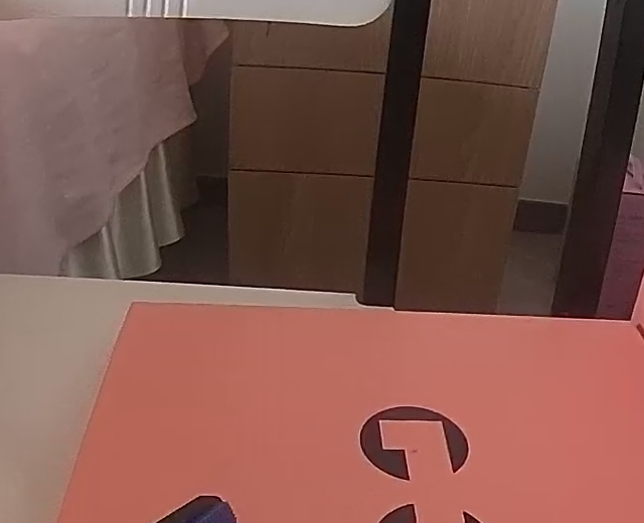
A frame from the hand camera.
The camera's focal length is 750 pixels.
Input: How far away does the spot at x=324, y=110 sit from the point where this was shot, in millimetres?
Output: Roughly 957 mm.
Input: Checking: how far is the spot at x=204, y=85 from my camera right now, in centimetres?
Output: It's about 112.0 cm away.
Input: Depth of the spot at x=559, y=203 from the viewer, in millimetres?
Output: It's about 1392 mm away.
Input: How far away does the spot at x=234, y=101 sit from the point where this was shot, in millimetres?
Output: Depth: 950 mm.
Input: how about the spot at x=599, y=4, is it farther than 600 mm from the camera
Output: yes
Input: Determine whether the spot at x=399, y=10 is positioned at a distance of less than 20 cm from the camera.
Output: no
